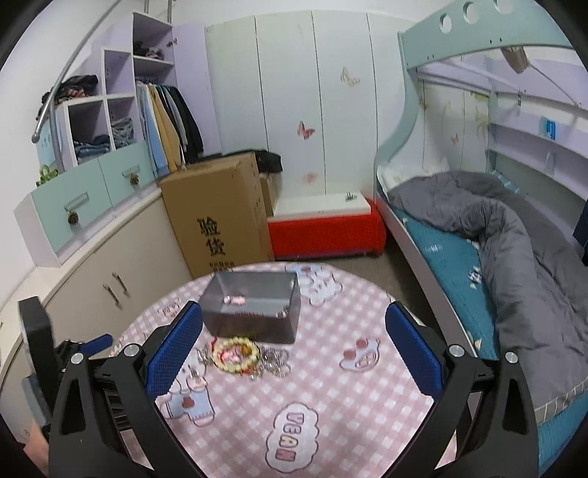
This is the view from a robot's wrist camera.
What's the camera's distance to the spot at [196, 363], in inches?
11.3

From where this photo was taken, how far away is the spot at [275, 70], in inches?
48.2

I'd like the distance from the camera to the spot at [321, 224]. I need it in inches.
55.5

